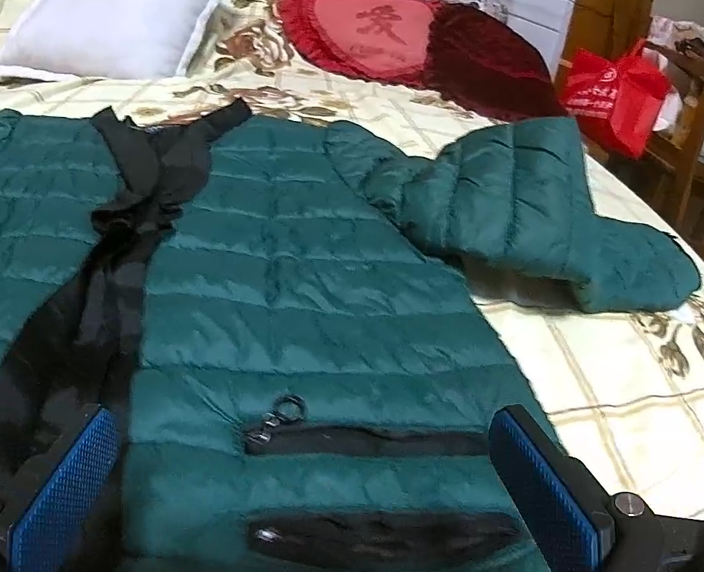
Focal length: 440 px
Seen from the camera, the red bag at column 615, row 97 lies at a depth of ninety-three centimetres.
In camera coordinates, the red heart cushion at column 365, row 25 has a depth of ninety centimetres.
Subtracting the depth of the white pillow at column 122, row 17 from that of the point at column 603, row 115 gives thirty-nine centimetres.
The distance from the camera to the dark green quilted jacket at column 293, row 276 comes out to twenty-three centimetres.
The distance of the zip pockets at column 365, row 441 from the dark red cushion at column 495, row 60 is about one hundred ten centimetres.
